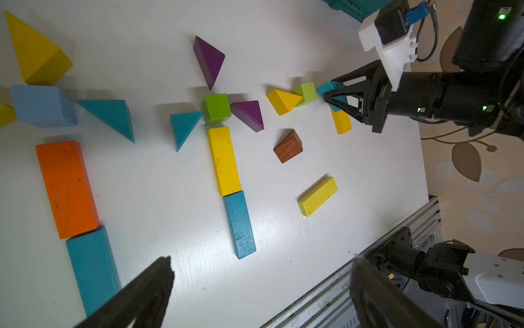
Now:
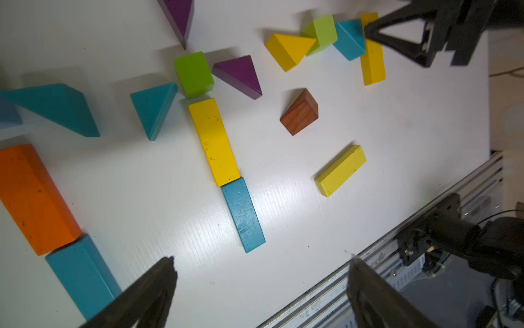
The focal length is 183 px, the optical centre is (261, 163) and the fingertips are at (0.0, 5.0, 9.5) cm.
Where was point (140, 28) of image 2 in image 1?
[181, 71]
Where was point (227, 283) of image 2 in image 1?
[218, 289]
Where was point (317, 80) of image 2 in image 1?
[303, 125]
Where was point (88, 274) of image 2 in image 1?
[99, 263]
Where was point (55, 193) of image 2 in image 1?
[87, 185]
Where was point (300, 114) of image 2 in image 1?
[289, 147]
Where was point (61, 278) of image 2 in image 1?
[75, 264]
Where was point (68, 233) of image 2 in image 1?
[91, 221]
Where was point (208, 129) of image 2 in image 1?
[220, 149]
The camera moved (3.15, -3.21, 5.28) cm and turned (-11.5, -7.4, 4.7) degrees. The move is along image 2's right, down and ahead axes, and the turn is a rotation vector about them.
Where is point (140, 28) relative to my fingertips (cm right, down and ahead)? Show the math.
Same point in image 1: (181, 71)
Lens distortion: small
Without the rotation = (181, 71) rotated by (11.5, 7.4, -4.7) degrees = (191, 33)
Disparity in x = 191 - 140 = 51 px
Pixels from centre = 191 - 261 = -70 px
Depth = (focal length * move right - pixels from centre * move ahead) / disparity = (183 * 3.15 - (-70) * 5.28) / 51 = (576.45 - (-369.6)) / 51 = 946.05 / 51 = 18.6 cm
Right of the camera ≈ -12.4 cm
Down from the camera ≈ -12.8 cm
From the fingertips = (right, down, depth) - fingertips = (-12.4, -12.8, 18.6) - (0.0, 5.0, 9.5) = (-12.4, -17.8, 9.1) cm
Would the fingertips close on that exact spot? no
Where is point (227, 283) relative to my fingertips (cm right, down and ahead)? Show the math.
Same point in image 1: (218, 289)
Lens distortion: small
Without the rotation = (218, 289) rotated by (11.5, 7.4, -4.7) degrees = (253, 241)
Disparity in y = 241 - 283 = -42 px
Pixels from centre = 241 - 163 = 78 px
Depth = (focal length * move down - pixels from centre * move ahead) / disparity = (183 * (-3.21) - 78 * 5.28) / (-42) = (-587.43 - 411.84) / (-42) = -999.27 / (-42) = 23.8 cm
Right of the camera ≈ -4.5 cm
Down from the camera ≈ 14.6 cm
From the fingertips = (right, down, depth) - fingertips = (-4.5, 14.6, 23.8) - (0.0, 5.0, 9.5) = (-4.5, 9.6, 14.3) cm
Would the fingertips close on that exact spot? no
